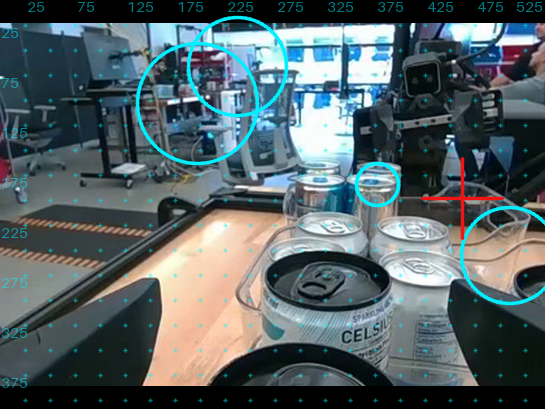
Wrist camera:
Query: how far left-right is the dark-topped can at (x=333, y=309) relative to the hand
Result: 1.1 centimetres right.
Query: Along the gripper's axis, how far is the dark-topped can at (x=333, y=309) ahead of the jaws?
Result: About 4.6 centimetres.
